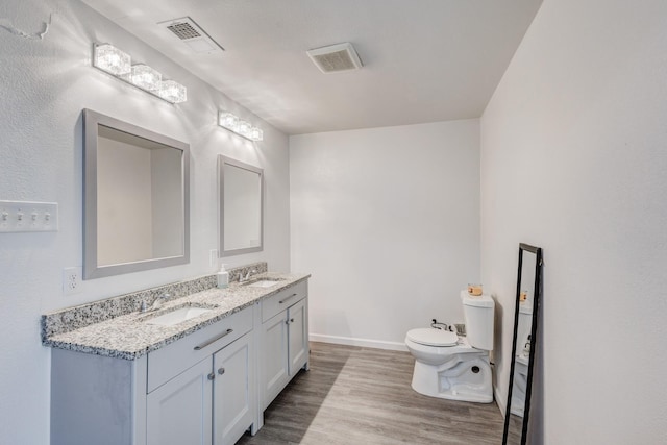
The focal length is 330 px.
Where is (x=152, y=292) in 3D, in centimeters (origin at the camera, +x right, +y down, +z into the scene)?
(-103, 40, 188)

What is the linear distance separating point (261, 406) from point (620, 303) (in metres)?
2.03

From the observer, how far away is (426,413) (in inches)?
92.8

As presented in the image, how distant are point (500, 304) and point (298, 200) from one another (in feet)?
7.69

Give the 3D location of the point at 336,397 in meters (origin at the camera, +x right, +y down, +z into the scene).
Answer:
(0.02, 1.35, 2.54)

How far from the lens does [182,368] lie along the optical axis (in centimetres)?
149

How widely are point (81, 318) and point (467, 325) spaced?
246 centimetres

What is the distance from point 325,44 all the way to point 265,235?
1918mm

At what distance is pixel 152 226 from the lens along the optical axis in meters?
1.97

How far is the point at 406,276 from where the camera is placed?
11.5ft

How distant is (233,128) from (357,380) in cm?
236

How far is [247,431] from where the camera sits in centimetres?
210

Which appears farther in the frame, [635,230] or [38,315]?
[38,315]

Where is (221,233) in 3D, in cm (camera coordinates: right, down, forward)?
(-87, 9, 256)

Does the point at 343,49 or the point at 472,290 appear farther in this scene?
the point at 472,290

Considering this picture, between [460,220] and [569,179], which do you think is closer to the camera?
[569,179]

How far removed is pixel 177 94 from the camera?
6.66ft

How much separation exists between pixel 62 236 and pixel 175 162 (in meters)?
0.85

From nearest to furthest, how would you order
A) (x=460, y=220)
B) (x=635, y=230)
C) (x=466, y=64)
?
(x=635, y=230) < (x=466, y=64) < (x=460, y=220)

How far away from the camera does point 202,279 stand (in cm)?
230

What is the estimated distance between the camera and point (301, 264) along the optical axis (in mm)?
3838

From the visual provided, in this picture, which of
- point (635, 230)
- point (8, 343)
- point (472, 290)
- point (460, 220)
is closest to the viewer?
point (635, 230)

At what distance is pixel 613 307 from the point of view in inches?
39.7
